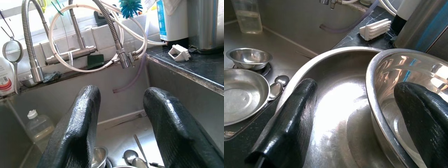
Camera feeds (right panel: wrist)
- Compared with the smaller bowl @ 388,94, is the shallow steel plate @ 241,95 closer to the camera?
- no
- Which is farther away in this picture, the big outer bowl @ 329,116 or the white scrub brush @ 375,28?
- Probably the white scrub brush.
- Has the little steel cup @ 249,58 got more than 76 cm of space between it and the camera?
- no
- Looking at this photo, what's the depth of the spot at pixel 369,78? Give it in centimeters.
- Somewhere near 9.8 cm.
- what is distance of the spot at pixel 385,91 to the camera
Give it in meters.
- It's roughly 0.150 m from the lens.
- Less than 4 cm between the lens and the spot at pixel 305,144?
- no
